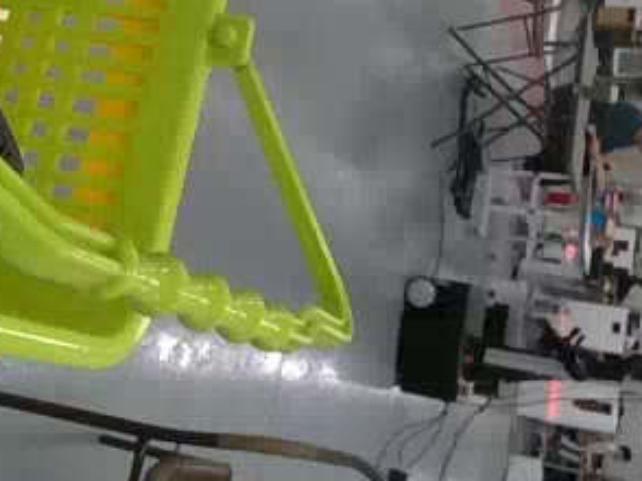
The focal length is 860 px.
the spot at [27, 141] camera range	344 millimeters
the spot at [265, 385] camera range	2856 millimeters
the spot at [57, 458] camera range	1834 millimeters
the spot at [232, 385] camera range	2612 millimeters
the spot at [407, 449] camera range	4878 millimeters
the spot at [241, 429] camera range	2721 millimeters
